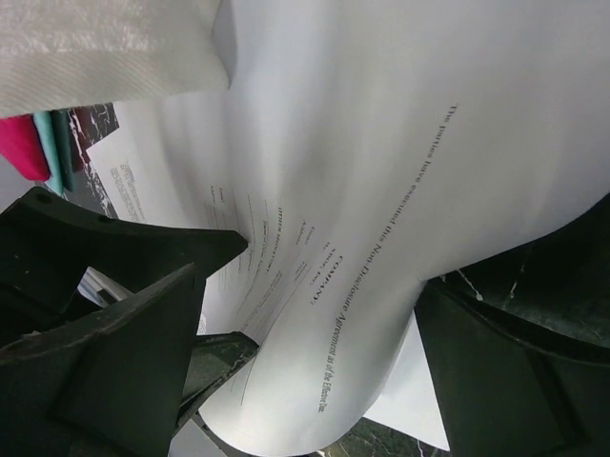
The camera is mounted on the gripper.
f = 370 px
Question: teleop check: sideways distance from claw to the sheet seen at (391, 143)?
[a] left by 1.2 inches
[b] right by 1.2 inches
Answer: b

Question: Along the tool's pointing axis, how far past the tip is the sheet seen at (391, 143)?
[a] 0.5 inches
[b] 1.0 inches
[c] 2.2 inches
[d] 4.9 inches
Answer: b

